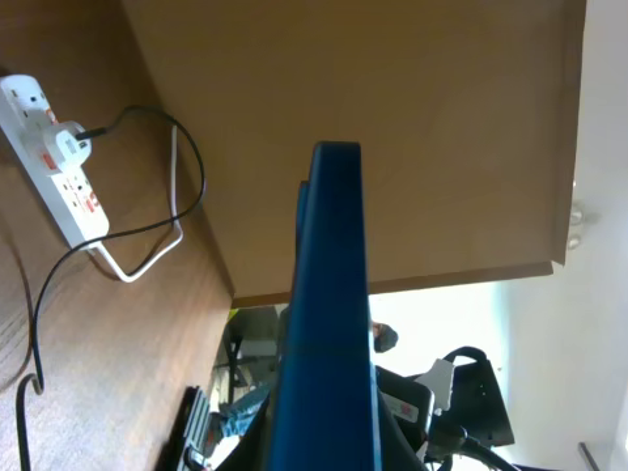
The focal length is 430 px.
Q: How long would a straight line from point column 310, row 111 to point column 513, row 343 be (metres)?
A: Just about 2.937 m.
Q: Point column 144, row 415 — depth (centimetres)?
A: Somewhere near 62.1 cm.
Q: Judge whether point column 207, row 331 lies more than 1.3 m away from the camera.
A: no
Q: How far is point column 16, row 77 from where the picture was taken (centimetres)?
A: About 46.4 cm from the camera.
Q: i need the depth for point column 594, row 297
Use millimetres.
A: It's about 2869 mm away.
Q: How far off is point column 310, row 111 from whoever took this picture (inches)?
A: Maybe 32.4 in.
